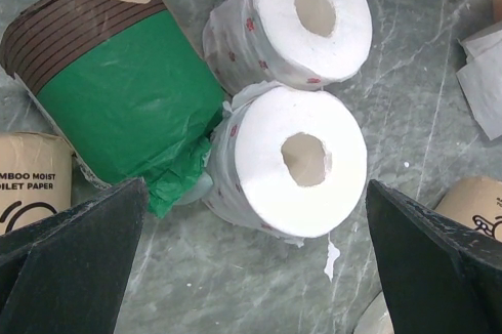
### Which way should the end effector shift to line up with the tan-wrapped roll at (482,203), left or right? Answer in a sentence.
From the hand's current position, the tan-wrapped roll at (482,203) is to the right.

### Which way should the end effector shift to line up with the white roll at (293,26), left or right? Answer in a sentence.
From the hand's current position, the white roll at (293,26) is to the right.

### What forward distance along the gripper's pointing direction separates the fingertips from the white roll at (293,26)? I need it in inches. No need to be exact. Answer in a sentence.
To be level with the white roll at (293,26), the gripper must still advance 7 inches.

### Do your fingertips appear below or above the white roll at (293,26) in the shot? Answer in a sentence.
The fingertips appear below the white roll at (293,26) in the shot.

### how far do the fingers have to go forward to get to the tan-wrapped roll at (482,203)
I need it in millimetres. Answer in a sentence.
Depth-wise, along the approach, the tan-wrapped roll at (482,203) lies in front of the fingers by 141 millimetres.

